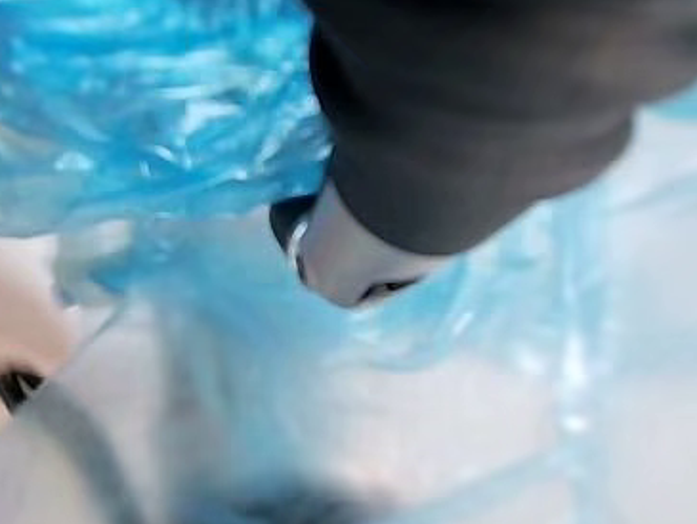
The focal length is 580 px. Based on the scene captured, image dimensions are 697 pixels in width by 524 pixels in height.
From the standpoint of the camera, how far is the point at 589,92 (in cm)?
10.3

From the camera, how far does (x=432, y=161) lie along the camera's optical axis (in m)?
0.12

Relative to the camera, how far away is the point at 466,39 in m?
0.09

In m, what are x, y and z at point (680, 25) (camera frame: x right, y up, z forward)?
(0.050, 0.036, 0.095)

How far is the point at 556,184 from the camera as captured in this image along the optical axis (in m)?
0.14

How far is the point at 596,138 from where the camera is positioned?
0.394ft

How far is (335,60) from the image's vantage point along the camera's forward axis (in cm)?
11.2

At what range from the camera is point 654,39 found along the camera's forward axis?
96 millimetres

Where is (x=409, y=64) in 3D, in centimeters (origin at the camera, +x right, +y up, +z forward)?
(1.0, 3.4, 9.9)

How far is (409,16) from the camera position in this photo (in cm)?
9.3

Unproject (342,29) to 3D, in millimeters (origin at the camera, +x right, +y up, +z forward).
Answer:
(-1, 40, 98)

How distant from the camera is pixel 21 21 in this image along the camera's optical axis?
0.12 m
